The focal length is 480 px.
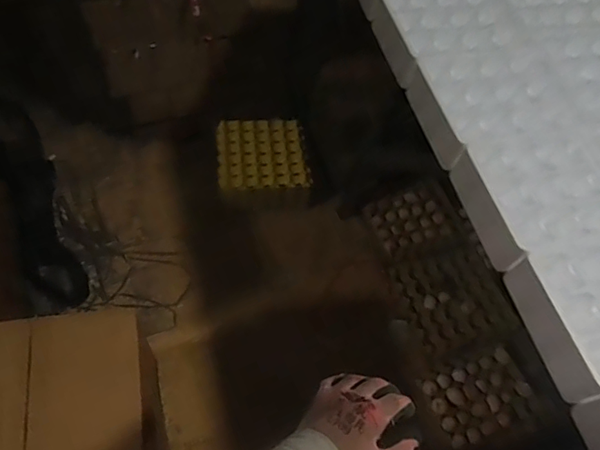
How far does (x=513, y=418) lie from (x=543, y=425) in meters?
0.076

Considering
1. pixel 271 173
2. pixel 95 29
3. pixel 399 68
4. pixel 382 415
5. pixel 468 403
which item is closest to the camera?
pixel 382 415

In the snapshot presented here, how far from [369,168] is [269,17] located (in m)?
0.597

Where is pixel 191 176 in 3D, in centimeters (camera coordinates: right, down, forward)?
(-37.3, -16.5, 162.0)

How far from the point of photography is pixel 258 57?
64.75 inches

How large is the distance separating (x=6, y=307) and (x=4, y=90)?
853 millimetres

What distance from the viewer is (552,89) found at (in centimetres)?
86.0

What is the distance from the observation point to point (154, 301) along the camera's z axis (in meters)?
1.437

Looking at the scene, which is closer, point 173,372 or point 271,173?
point 173,372

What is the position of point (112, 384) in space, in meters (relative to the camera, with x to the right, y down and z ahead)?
(-0.273, 0.231, 0.675)

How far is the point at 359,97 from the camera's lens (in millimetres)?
1599

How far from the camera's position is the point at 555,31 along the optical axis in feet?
3.115

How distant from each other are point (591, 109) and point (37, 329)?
952mm

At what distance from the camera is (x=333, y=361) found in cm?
118.1

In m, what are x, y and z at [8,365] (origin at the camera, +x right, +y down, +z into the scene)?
(-0.419, 0.202, 0.656)

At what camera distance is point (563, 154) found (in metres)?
0.794

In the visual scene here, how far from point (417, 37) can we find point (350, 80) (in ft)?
2.418

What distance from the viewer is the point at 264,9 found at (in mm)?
1578

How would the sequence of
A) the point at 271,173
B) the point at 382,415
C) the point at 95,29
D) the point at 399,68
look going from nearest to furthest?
the point at 382,415 < the point at 399,68 < the point at 95,29 < the point at 271,173

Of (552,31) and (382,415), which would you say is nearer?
(382,415)

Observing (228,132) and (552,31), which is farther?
(228,132)

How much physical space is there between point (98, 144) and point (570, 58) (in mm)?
1315

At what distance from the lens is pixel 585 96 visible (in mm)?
872
